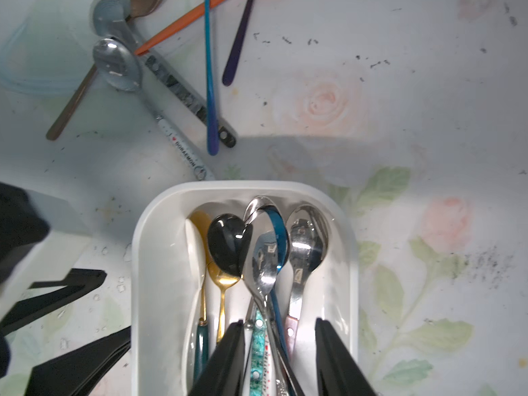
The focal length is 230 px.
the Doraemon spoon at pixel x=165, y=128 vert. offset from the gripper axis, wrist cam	up by 4.2 centimeters
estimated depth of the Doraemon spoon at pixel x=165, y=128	23.7 centimeters
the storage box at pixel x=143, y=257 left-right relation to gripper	left
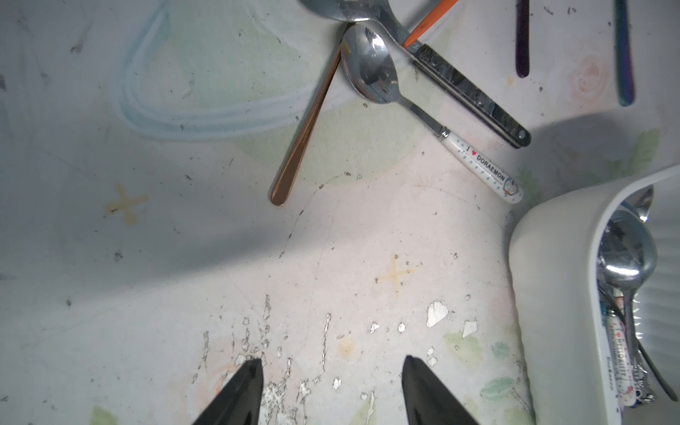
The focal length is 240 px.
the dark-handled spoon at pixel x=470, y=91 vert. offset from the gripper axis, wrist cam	up by 8.8 centimeters
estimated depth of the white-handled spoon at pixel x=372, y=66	16.4 centimeters
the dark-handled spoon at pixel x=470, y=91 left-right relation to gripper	right
